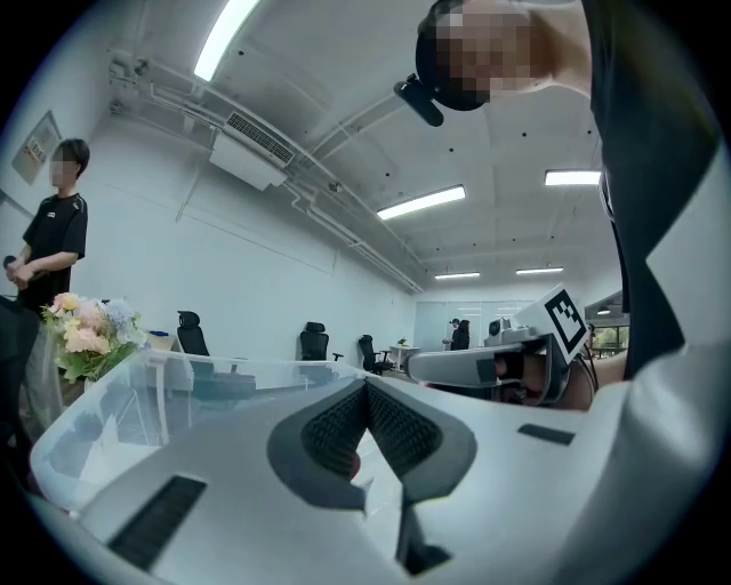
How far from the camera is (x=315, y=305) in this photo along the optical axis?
2.948 m

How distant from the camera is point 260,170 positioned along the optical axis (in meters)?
1.672

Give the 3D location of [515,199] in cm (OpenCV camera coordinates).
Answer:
(287.6, -177.4, 241.7)

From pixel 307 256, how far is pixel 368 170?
5.818 ft

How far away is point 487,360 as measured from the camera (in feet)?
0.355

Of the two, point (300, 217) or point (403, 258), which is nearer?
point (300, 217)

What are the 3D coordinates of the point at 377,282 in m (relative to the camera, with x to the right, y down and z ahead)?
(0.328, -0.244, 4.456)

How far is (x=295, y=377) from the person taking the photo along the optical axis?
0.536 m

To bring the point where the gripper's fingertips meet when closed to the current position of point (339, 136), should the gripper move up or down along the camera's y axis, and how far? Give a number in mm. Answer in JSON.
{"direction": "up", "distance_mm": 2045}

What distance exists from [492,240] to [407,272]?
260.4 centimetres

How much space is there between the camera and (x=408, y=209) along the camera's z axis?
2165 millimetres

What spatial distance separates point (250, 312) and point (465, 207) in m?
4.203

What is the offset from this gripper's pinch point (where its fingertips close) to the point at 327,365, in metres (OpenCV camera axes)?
(-0.154, 0.230, 0.520)

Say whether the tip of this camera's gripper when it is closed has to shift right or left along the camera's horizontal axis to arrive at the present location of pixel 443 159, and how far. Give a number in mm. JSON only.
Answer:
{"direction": "right", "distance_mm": 1175}

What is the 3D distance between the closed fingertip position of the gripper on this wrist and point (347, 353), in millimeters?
3564

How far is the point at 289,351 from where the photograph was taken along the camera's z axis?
2.492m

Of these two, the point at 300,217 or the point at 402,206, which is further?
the point at 300,217

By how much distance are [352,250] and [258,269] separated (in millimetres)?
2074

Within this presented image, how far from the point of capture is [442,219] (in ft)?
11.580

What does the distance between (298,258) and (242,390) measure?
257.8 cm

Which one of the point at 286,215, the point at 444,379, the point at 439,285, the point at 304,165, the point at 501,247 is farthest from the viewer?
the point at 439,285

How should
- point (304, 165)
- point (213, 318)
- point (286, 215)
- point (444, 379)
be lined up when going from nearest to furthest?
point (444, 379), point (213, 318), point (304, 165), point (286, 215)

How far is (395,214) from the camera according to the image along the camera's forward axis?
229.1cm

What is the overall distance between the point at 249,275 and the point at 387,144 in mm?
2668

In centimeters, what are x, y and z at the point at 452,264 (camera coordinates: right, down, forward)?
(292.9, -92.2, 533.0)

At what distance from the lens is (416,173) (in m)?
2.427

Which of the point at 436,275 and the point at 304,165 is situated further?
the point at 436,275
